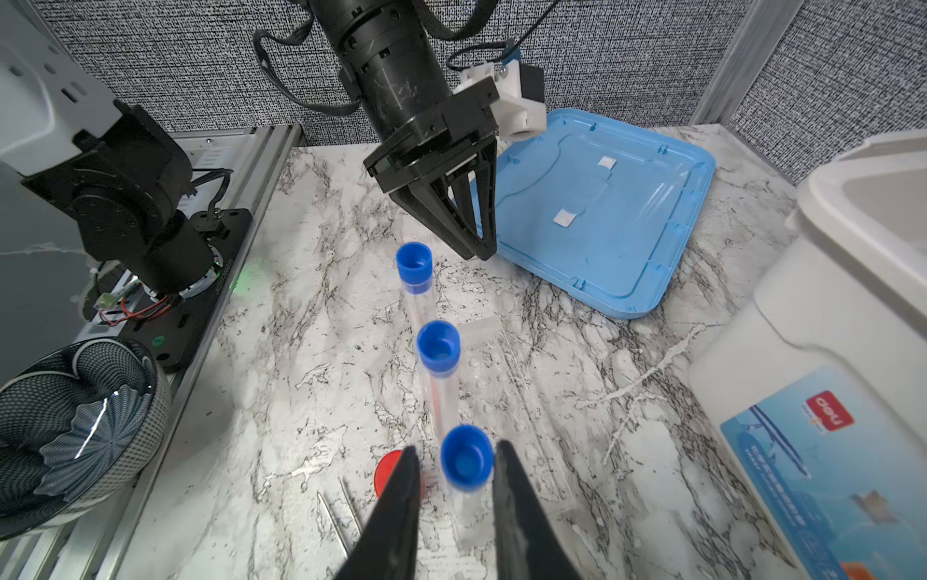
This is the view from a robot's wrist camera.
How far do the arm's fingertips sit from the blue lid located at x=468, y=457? 0.6cm
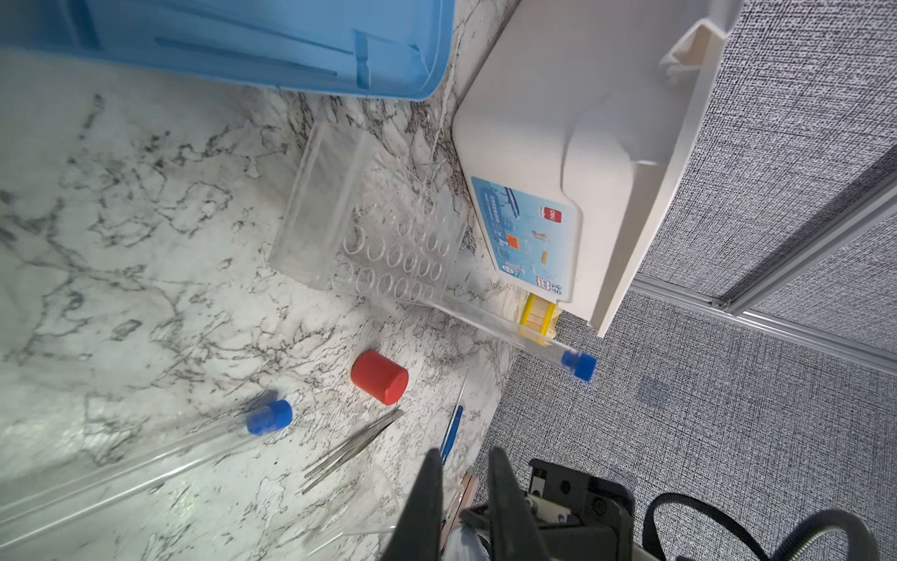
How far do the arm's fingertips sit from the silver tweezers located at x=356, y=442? 22.3cm
